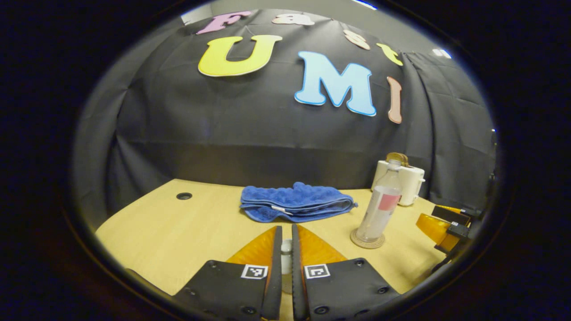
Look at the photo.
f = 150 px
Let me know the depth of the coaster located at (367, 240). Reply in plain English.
Approximately 0.241 m.
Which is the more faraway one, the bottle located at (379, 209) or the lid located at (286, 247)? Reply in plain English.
That would be the bottle.
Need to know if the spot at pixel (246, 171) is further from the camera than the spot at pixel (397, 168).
yes
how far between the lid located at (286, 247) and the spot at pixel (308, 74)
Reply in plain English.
approx 0.634 m
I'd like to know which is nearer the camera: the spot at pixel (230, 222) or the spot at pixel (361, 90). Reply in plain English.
The spot at pixel (230, 222) is closer to the camera.
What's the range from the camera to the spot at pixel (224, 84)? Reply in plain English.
0.439 m from the camera.
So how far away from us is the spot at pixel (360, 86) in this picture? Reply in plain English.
The spot at pixel (360, 86) sits about 0.499 m away.
